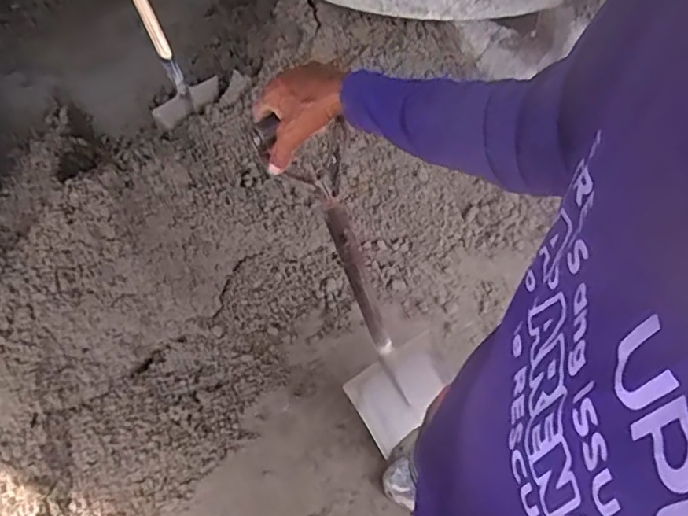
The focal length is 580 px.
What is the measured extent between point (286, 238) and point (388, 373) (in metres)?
0.530

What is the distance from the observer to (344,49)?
5.662 ft

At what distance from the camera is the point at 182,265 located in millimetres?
1435

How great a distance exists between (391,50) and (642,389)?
1629 mm

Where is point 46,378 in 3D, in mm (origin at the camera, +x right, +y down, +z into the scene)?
(-624, 254, 1225)

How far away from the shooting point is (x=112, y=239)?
127.7 cm

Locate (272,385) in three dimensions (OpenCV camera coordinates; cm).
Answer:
(-18.2, 32.4, 148.5)

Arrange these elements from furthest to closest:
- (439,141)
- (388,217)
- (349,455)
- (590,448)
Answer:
(388,217)
(349,455)
(439,141)
(590,448)

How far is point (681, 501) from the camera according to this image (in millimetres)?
197

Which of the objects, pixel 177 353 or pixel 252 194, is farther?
pixel 252 194

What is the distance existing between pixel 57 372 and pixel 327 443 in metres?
0.623

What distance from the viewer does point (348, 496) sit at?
1314 mm

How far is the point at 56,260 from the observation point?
1227mm

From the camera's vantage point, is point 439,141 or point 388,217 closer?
point 439,141

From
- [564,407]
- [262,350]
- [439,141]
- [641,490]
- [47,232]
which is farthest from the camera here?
[262,350]

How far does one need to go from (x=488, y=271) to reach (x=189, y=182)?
0.872 meters

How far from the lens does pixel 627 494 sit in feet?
0.759

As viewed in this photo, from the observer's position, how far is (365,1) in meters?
1.579

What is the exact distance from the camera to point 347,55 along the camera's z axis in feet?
5.684

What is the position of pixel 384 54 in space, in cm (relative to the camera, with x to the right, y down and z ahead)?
(12.0, -59.8, 171.5)

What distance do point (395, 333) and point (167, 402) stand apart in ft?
1.929

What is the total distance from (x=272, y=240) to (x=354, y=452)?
60.2 centimetres
